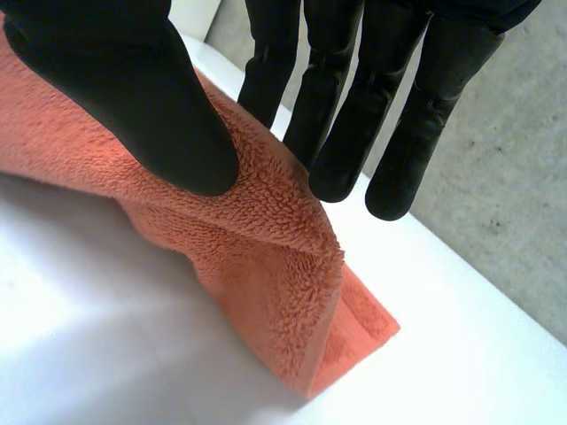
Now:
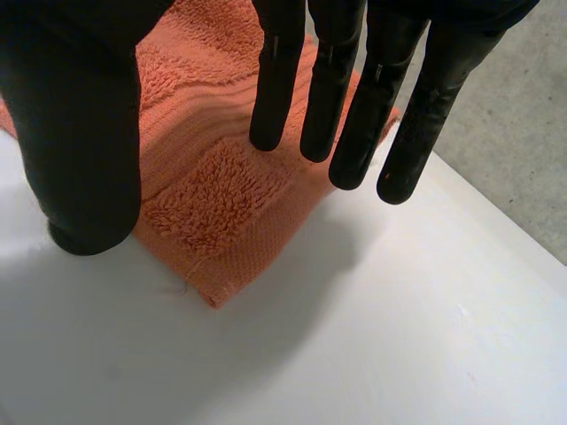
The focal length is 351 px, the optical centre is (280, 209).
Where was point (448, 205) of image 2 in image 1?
[523, 357]
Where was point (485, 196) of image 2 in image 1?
[552, 334]
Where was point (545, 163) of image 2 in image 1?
out of view
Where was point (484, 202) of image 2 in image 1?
[553, 344]
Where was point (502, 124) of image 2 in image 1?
[564, 269]
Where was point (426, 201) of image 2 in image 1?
[502, 356]
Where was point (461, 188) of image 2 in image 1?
[529, 331]
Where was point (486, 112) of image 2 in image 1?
[547, 257]
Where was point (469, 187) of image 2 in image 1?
[536, 328]
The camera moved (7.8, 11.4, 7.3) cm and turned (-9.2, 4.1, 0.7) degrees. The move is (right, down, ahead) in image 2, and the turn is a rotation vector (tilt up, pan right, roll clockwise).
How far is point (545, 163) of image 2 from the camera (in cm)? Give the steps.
Same point in image 1: out of view, so can't triangulate
Depth by eye ≈ 44.9 cm
